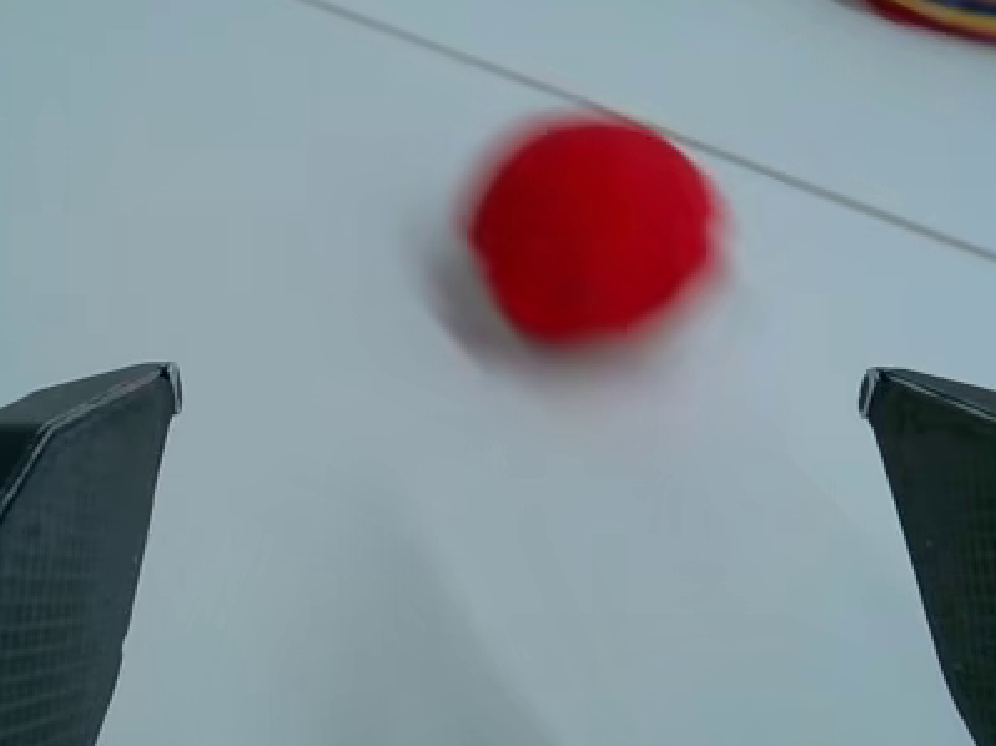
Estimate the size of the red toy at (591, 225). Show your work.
Real size ~ 5.1 cm
Endpoints: (490, 294), (689, 161)
Apparent size = sqrt((689 - 490)**2 + (294 - 161)**2) = 239 px
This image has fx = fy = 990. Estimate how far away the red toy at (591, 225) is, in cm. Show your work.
Depth = focal length * real size / apparent size = 990 * 5.1 / 239 = 21.1 cm
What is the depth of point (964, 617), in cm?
8.3
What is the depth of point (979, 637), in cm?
8.0
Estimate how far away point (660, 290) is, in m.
0.20
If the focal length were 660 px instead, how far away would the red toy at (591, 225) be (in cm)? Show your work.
Depth = focal length * real size / apparent size = 660 * 5.1 / 239 = 14.1 cm
